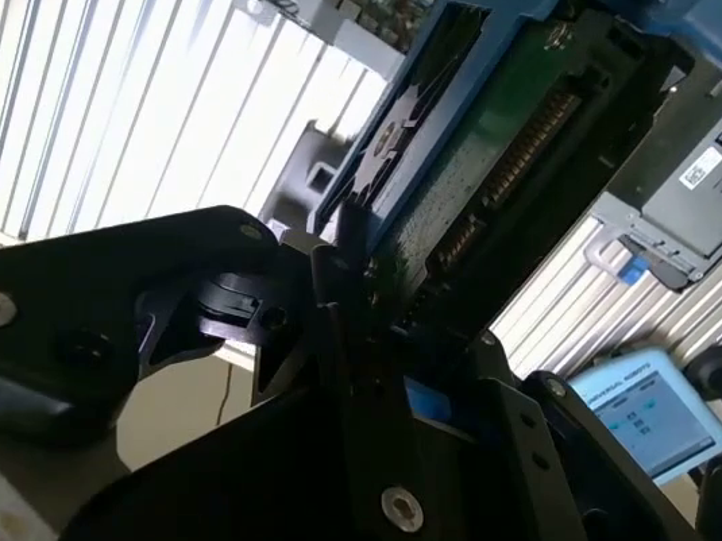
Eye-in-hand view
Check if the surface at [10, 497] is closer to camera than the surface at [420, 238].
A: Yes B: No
A
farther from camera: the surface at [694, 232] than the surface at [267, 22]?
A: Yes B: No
B
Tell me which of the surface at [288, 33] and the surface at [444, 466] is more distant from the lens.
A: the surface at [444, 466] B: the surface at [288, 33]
B
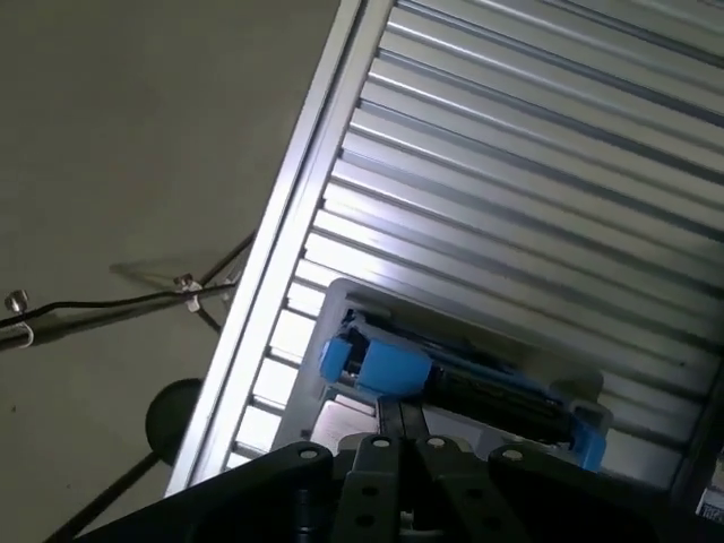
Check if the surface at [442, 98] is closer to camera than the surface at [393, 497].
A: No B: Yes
A
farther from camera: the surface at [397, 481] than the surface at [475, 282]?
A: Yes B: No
B
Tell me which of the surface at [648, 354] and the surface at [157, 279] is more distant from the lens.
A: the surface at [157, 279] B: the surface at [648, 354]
A
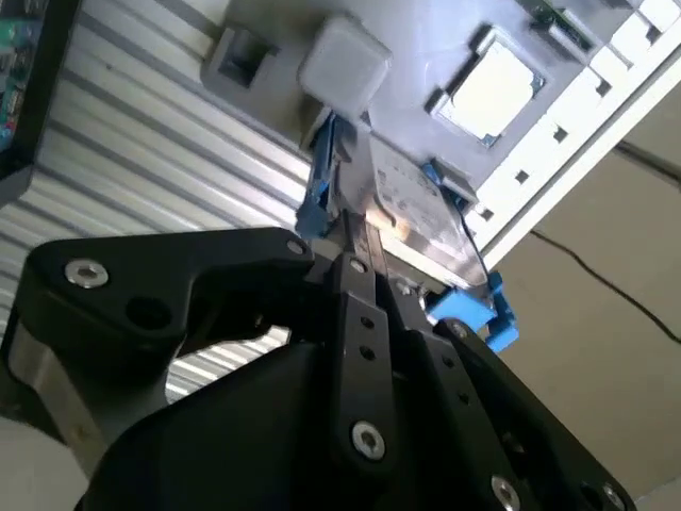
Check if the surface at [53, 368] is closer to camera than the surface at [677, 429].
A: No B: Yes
B
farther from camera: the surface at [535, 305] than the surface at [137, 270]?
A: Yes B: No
A
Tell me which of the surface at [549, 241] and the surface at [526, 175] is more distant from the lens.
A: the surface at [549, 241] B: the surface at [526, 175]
A
